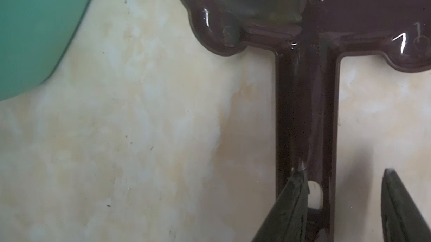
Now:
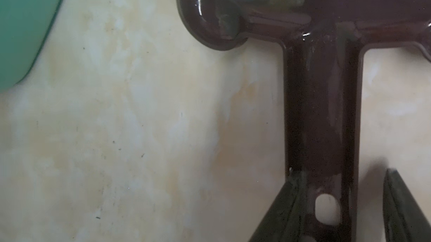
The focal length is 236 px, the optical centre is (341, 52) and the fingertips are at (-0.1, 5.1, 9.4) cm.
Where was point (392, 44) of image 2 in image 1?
[364, 52]
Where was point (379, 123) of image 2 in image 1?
[356, 119]
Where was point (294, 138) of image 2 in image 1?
[284, 133]
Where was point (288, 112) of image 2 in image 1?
[279, 110]
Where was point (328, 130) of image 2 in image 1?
[312, 124]
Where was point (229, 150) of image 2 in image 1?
[228, 143]
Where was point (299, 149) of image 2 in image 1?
[288, 142]
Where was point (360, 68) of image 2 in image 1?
[337, 73]
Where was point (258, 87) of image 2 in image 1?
[254, 88]
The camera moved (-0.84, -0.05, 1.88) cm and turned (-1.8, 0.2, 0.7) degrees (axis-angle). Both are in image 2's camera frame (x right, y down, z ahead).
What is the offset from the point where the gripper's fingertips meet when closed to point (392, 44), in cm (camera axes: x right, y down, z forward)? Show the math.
Match in image 1: (364, 52)
Lens distortion: small
Without the rotation = (364, 52) rotated by (1.8, -0.2, -0.7) degrees = (363, 44)
Shift in x = 363 − 392 = -29 px
Pixels from centre = 363 − 341 = 22 px
Depth = (focal length × move right − pixels from centre × move ahead) / shift = (236 × (-0.84) − 22 × 1.88) / (-29) = (-198.24 − 41.36) / (-29) = -239.6 / (-29) = 8.3 cm
Right of the camera = (x − centre x) × depth / focal length = (392 − 341) × 8.3 / 236 = 1.8 cm
Down from the camera = (y − centre y) × depth / focal length = (44 − 52) × 8.3 / 236 = -0.3 cm
From the fingertips = (right, down, depth) − fingertips = (1.8, -0.3, 8.3) − (-0.1, 5.1, 9.4) = (1.9, -5.4, -1.1) cm
Would closing now pinch that exact spot? no
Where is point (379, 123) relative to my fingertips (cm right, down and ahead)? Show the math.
Match in image 1: (356, 119)
Lens distortion: small
Without the rotation = (356, 119) rotated by (1.8, -0.2, -0.7) degrees = (356, 111)
Shift in x = 356 − 379 = -23 px
Pixels from centre = 356 − 341 = 15 px
Depth = (focal length × move right − pixels from centre × move ahead) / shift = (236 × (-0.84) − 15 × 1.88) / (-23) = (-198.24 − 28.2) / (-23) = -226.44 / (-23) = 9.8 cm
Right of the camera ≈ 1.6 cm
Down from the camera ≈ 2.8 cm
From the fingertips = (right, down, depth) − fingertips = (1.6, 2.8, 9.8) − (-0.1, 5.1, 9.4) = (1.7, -2.3, 0.4) cm
Would closing now pinch that exact spot? no
